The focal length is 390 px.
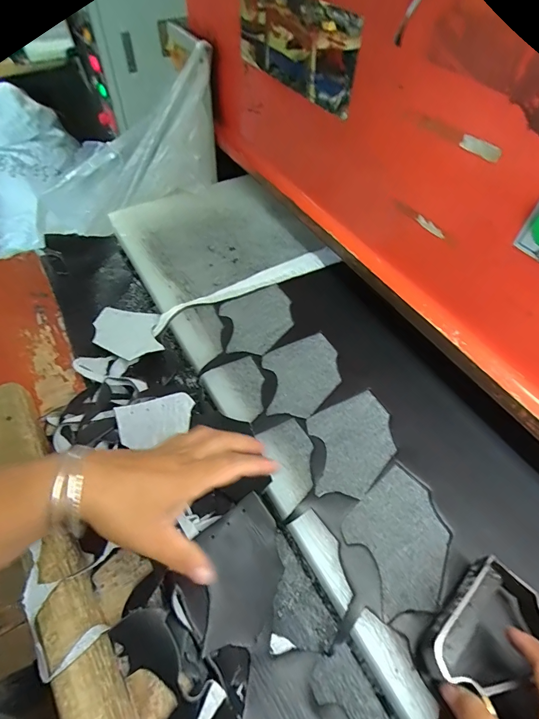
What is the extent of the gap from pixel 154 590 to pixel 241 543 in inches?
3.62

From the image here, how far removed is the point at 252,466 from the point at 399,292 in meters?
0.318

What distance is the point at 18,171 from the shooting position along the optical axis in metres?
1.029

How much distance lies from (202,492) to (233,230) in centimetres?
51.2

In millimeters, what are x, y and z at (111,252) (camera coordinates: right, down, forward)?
(-272, -184, 670)

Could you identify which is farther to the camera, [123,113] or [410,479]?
[123,113]

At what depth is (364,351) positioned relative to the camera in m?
0.534

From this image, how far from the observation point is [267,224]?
69.3 cm

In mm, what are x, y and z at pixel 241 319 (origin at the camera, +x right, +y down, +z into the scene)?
(-41, -58, 567)

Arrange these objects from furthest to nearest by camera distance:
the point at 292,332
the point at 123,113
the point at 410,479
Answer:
the point at 123,113 > the point at 292,332 > the point at 410,479

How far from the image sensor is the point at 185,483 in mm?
298

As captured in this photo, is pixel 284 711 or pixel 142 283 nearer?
pixel 284 711

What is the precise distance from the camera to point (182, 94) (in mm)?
680

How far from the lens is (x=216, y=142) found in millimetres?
784

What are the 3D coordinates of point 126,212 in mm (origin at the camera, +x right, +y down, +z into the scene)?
(-257, -264, 699)

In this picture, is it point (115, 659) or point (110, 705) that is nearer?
point (110, 705)

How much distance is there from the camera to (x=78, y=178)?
2.744ft

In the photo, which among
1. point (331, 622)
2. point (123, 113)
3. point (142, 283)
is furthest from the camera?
point (123, 113)

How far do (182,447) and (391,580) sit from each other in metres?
0.239

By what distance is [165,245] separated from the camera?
0.629 meters

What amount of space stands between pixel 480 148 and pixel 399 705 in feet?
1.615

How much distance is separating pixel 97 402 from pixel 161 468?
0.239m

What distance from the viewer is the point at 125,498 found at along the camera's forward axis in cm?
27.3
